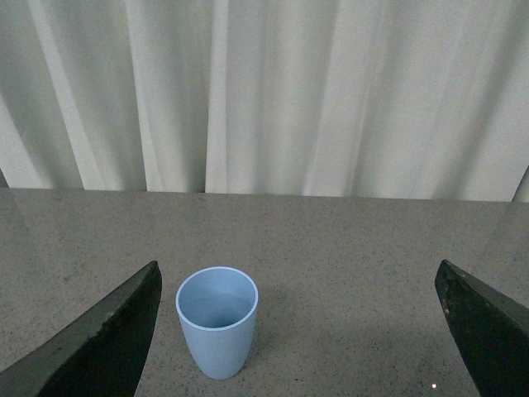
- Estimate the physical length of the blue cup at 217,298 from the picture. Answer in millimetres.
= 114
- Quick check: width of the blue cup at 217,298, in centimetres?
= 7.2
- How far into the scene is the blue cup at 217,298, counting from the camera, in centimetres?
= 36.4
